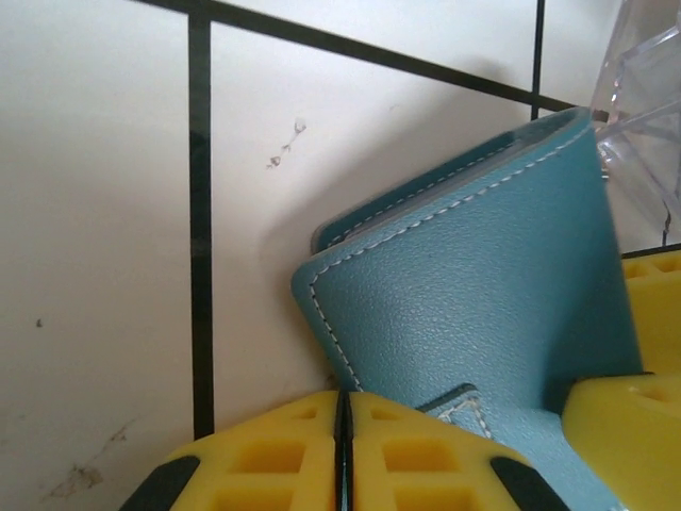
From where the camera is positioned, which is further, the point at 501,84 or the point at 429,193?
the point at 501,84

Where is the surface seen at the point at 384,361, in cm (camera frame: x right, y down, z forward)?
(0.9, 2.1, 8.5)

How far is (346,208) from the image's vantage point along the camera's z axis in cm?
9.4

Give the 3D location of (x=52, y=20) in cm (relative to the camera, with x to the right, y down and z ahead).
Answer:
(-4.3, -3.6, 6.3)

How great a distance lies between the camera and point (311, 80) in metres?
0.09

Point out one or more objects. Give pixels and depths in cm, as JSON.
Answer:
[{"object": "card holder", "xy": [479, 277], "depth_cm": 8.7}]

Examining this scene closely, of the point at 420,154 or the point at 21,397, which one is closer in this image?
the point at 21,397

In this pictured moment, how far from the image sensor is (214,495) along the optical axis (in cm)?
5.5

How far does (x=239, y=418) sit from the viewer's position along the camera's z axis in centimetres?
8.4

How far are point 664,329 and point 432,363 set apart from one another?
80 mm

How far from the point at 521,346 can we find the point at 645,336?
56mm

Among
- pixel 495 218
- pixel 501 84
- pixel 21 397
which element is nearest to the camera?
pixel 21 397

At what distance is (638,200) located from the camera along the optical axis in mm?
167

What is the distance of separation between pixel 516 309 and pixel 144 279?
0.246 feet

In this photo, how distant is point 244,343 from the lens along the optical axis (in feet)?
0.27

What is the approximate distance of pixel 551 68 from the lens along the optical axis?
13.0 centimetres

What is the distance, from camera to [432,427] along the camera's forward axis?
72 mm

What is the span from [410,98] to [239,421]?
82mm
